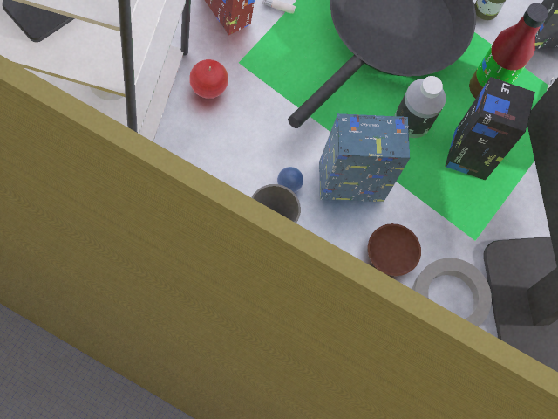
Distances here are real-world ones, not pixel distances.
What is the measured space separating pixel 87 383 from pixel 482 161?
1004mm

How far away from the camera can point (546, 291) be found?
4.597 feet

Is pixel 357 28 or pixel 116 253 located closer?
pixel 116 253

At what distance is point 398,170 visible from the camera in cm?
138.8

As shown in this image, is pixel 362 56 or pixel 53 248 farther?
pixel 362 56

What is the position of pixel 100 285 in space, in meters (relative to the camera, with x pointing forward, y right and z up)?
(1.419, -0.258, -0.111)

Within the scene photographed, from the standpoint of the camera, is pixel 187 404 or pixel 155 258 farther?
pixel 187 404

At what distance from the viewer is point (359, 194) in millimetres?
1475

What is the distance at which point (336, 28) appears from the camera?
155.2cm

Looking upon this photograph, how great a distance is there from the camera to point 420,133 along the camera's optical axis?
5.034ft

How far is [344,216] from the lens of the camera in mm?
1492

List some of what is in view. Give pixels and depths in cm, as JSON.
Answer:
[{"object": "plug", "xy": [280, 5], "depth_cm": 159.3}]

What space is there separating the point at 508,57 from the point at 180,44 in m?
0.502

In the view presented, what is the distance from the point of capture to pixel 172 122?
4.966 feet

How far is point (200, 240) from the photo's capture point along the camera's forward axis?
3.257 feet

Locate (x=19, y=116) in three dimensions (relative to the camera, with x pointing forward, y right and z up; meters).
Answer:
(0.955, -0.253, 0.091)

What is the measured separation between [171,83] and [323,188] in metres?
0.293

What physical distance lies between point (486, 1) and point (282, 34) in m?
0.339
